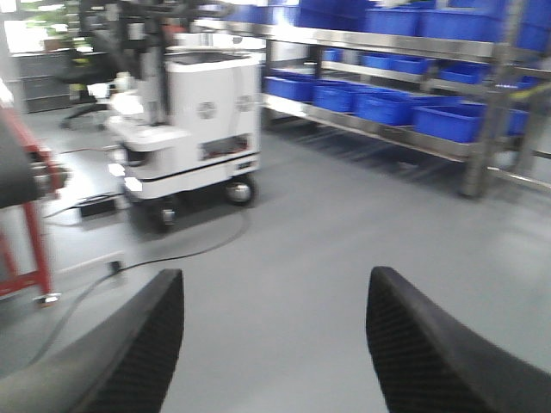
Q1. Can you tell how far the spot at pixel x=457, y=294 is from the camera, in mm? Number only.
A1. 1727

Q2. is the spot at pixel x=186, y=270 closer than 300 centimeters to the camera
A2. Yes

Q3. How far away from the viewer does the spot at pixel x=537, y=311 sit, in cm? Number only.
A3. 163.9

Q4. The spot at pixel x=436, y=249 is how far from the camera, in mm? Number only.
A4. 2044

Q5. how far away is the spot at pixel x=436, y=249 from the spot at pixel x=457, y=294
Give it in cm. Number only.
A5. 34.9

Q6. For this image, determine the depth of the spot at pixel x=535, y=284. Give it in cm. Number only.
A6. 179.2

